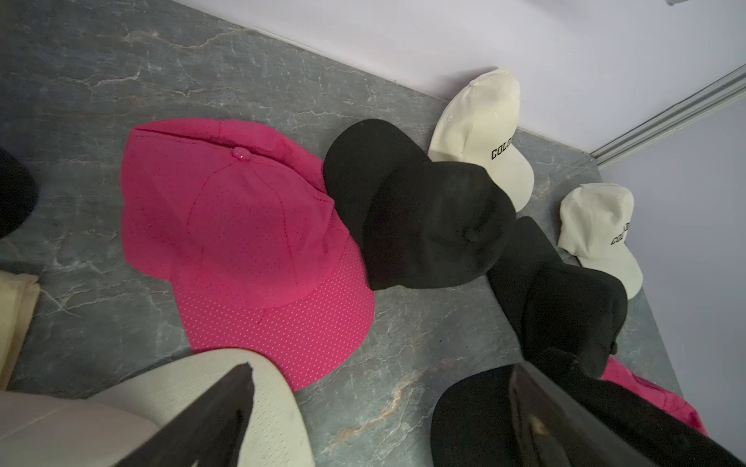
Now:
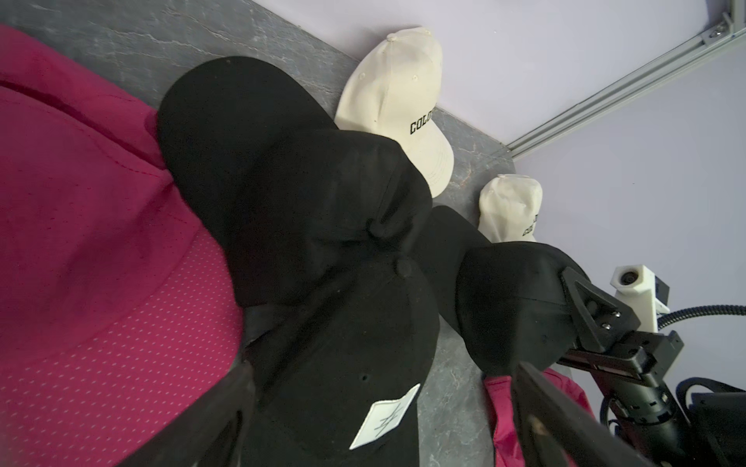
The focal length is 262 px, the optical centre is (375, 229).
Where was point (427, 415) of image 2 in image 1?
hidden
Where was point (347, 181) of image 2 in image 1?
[450, 199]
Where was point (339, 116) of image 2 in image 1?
[432, 149]
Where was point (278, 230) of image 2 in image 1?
[403, 235]
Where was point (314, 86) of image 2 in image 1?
[410, 126]
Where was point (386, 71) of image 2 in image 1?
[469, 109]
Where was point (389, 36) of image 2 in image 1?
[472, 82]
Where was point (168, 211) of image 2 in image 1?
[333, 224]
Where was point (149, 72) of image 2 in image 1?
[313, 135]
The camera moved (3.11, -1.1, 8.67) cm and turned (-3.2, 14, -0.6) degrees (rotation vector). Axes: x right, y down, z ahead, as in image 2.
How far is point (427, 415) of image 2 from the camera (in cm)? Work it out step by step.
Same point in image 1: hidden, so can't triangulate
Depth ≈ 29.3 cm
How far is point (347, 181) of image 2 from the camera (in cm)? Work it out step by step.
Same point in image 1: (450, 199)
Lens distortion: small
Corrected for the turn = (450, 199) rotated by (3.2, -14, 0.6) degrees = (385, 186)
Parallax in x = 385 - 347 = 38 px
Pixels from centre = 385 - 375 = 10 px
Depth = (focal length · move right - pixels from centre · move ahead) / parallax = (262 · 3.11 - 10 · 8.67) / 38 = (814.82 - 86.7) / 38 = 728.12 / 38 = 19.2 cm
